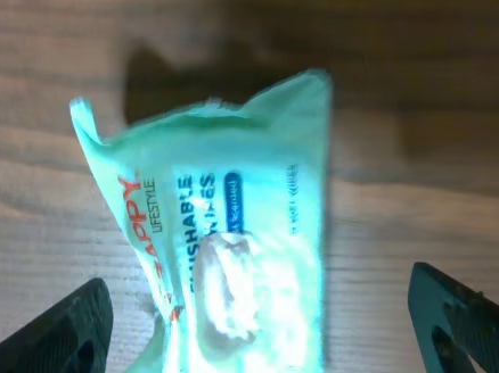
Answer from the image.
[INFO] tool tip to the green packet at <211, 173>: 0.04 m
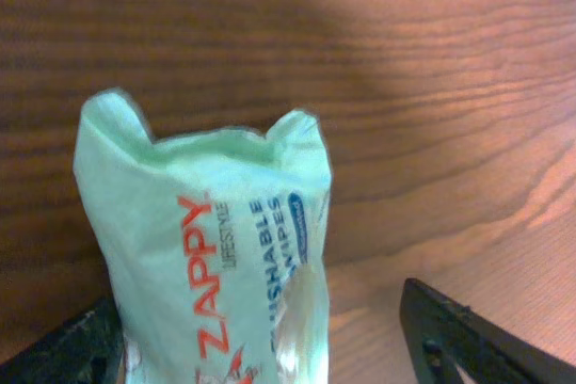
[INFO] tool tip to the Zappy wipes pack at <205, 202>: 0.04 m
